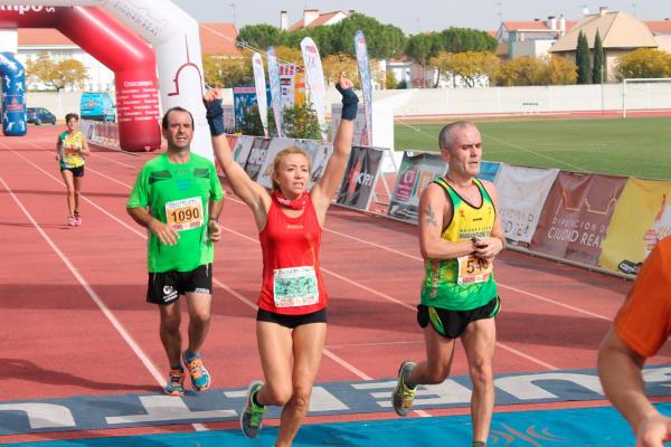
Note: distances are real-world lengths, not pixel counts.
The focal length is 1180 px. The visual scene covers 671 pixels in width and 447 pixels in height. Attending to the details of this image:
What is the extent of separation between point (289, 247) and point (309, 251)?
0.12 meters

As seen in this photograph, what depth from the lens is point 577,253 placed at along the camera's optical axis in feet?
48.7

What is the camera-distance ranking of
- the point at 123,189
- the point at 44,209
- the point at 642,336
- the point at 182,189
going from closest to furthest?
the point at 642,336 → the point at 182,189 → the point at 44,209 → the point at 123,189

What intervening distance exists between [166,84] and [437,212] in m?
18.3

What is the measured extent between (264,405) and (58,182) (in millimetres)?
25861

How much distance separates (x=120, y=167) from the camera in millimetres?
37938

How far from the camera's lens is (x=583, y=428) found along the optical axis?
23.6ft

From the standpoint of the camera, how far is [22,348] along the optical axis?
10203 mm

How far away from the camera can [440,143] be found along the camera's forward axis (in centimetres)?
662

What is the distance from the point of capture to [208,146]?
2372 cm

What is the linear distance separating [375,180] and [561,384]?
13.8m

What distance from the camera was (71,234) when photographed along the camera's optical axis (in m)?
19.5

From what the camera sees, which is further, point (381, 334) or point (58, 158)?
point (58, 158)

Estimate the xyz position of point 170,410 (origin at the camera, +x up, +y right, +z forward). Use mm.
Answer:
(-1252, -1103, 7887)

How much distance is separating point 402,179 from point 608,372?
18.3m

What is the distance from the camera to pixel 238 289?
13453 millimetres

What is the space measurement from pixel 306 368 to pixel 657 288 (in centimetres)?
372

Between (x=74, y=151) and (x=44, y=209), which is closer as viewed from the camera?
(x=74, y=151)

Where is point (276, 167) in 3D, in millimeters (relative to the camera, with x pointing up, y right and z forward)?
(302, -314, 6316)

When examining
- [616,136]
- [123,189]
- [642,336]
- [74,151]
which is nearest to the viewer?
[642,336]

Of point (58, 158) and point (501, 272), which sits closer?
point (501, 272)

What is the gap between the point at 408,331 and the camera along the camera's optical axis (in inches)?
426

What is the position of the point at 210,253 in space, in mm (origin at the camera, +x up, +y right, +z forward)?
(-208, -876, 8289)
